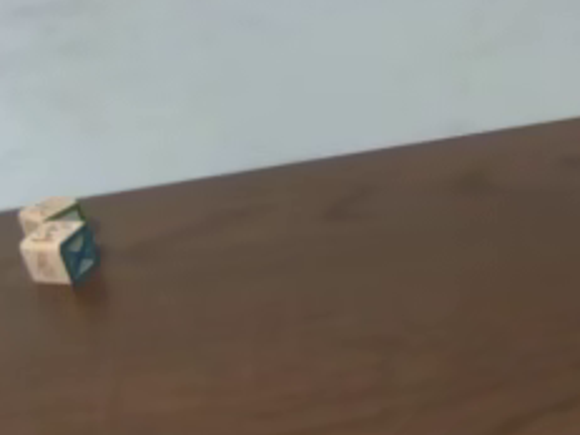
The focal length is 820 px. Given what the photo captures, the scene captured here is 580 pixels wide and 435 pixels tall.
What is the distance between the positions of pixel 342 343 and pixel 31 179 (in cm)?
33.1

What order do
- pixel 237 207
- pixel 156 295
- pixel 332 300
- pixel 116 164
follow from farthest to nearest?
pixel 116 164, pixel 237 207, pixel 156 295, pixel 332 300

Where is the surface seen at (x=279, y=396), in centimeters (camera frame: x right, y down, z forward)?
(-0.4, 8.5, 38.5)

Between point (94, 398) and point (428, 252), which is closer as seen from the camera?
point (94, 398)

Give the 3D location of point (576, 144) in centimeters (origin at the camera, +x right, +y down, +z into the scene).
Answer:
(20.4, -5.2, 56.7)

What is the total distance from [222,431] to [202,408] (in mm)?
22

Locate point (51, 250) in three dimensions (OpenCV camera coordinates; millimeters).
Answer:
(-144, 21, 514)

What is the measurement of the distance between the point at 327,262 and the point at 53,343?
0.161 metres

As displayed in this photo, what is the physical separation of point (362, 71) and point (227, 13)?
0.339 feet

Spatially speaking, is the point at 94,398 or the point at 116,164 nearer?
the point at 94,398

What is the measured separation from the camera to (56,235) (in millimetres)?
517

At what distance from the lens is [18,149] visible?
62.9 cm

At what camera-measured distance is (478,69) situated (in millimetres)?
594

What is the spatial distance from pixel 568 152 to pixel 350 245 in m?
0.181

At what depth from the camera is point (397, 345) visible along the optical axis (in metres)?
0.401

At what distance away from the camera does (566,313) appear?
1.303 ft

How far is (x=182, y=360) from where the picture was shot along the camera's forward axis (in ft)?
1.398

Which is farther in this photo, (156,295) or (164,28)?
(164,28)

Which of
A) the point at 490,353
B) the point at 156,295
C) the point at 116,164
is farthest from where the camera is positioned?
the point at 116,164

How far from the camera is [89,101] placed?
2.002 feet

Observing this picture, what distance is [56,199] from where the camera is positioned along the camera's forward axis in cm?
56.2

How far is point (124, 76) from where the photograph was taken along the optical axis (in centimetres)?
60.0

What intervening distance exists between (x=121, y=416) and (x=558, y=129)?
37.9cm
